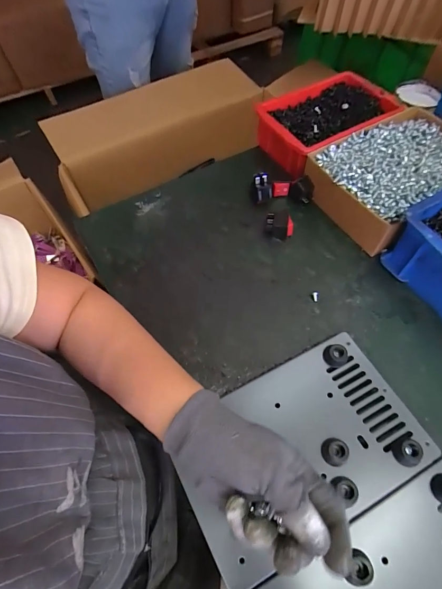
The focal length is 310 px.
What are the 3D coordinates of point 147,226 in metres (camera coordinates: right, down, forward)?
(-0.107, -0.095, 0.471)

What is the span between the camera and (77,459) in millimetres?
238

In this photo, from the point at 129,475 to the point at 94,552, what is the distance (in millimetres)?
70

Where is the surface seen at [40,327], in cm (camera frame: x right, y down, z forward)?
(-16.3, 3.2, 28.5)

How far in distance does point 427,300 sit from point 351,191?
0.166m

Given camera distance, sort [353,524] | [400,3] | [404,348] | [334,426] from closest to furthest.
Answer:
1. [353,524]
2. [334,426]
3. [404,348]
4. [400,3]

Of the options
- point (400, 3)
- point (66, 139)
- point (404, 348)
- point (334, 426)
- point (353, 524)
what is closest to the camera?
point (353, 524)

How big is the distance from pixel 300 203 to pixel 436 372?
28.8 centimetres

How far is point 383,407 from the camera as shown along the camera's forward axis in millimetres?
308

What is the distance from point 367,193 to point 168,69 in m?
0.795

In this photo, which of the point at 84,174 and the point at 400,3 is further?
the point at 84,174

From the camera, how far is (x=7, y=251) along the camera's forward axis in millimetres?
239

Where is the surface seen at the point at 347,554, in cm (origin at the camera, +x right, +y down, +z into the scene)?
(7.9, 16.3, 17.9)

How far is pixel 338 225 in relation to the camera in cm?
45.2

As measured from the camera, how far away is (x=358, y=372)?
32.8 cm

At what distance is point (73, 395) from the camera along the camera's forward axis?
25.8 centimetres

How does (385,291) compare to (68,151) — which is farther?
(68,151)

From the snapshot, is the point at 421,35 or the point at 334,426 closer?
the point at 334,426

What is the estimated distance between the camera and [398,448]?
0.934ft

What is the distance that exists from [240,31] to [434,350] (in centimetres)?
267.0

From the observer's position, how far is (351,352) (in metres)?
0.342

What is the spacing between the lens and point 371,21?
68.9cm

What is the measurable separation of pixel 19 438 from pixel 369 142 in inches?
21.31
